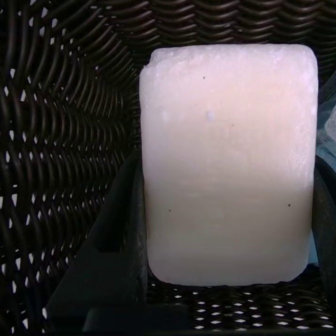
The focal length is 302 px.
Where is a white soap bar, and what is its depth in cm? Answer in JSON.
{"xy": [228, 164], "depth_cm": 10.5}
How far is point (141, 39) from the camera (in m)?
0.16
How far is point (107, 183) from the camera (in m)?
0.17
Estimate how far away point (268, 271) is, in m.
0.11
